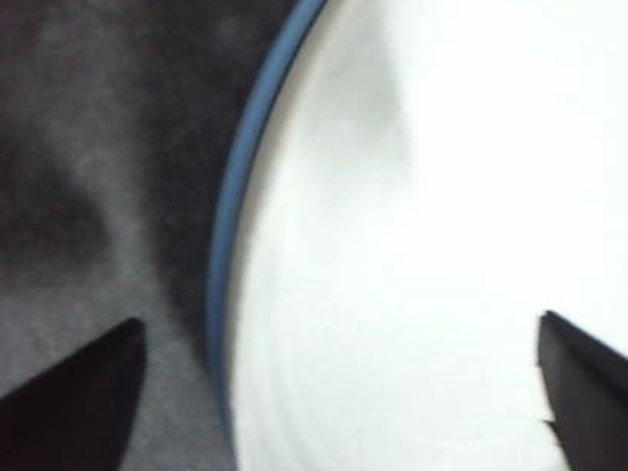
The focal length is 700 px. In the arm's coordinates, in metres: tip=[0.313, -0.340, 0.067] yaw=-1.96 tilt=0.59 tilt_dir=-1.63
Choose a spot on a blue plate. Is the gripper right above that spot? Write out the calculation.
Blue plate: at (243, 182)
Where the gripper would land: (280, 289)
Error right in the image ≈ -0.009 m
Error up in the image ≈ 0.024 m
Image right, in the arm's axes = (cos(yaw), sin(yaw)) = (cos(-1.96), sin(-1.96)) = (-0.379, -0.925)
Image up, in the arm's axes = (-sin(yaw), cos(yaw)) = (0.925, -0.379)
Move = error right × image right + error up × image up = -0.009 × (-0.379, -0.925) + 0.024 × (0.925, -0.379) = (0.026, -0.001) m
New position = tip + move = (0.313, -0.340) + (0.026, -0.001) = (0.339, -0.341) m
Distance to move = √(0.026² + (-0.001)²) = 0.026 m
Lined up (within 0.02 m)? 0.026 ≥ 0.02, so no
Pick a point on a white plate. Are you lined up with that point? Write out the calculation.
White plate: at (533, 182)
Where the gripper would land: (280, 289)
Error right in the image ≈ 0.077 m
Error up in the image ≈ 0.014 m
Image right, in the arm's axes = (cos(yaw), sin(yaw)) = (cos(-1.96), sin(-1.96)) = (-0.379, -0.925)
Image up, in the arm's axes = (-sin(yaw), cos(yaw)) = (0.925, -0.379)
Move = error right × image right + error up × image up = 0.077 × (-0.379, -0.925) + 0.014 × (0.925, -0.379) = (-0.016, -0.077) m
New position = tip + move = (0.313, -0.340) + (-0.016, -0.077) = (0.297, -0.417) m
Distance to move = √((-0.016)² + (-0.077)²) = 0.079 m
Lined up (within 0.02 m)? 0.079 ≥ 0.02, so no
